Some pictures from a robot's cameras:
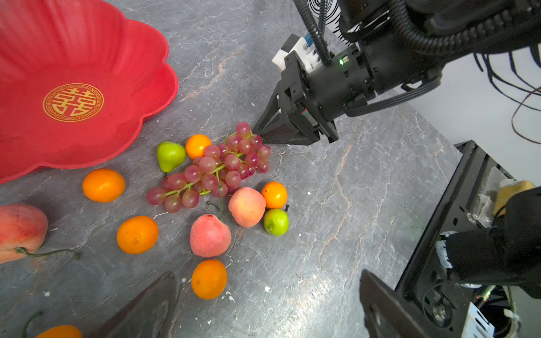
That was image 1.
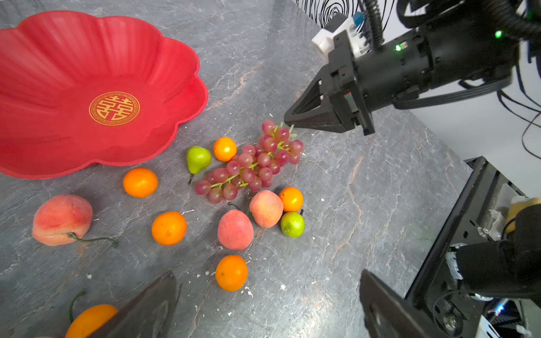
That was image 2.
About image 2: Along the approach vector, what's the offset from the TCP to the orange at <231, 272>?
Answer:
Approximately 6.5 cm
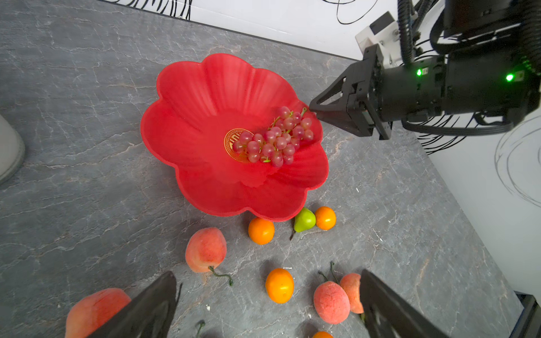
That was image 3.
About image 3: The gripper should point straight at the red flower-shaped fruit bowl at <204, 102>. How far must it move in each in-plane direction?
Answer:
9.4 cm to the left / 4.6 cm up
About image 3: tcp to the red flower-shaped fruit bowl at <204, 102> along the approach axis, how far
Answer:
Approximately 24.4 cm
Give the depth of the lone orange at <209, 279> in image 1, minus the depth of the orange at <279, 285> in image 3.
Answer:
-3.7 cm
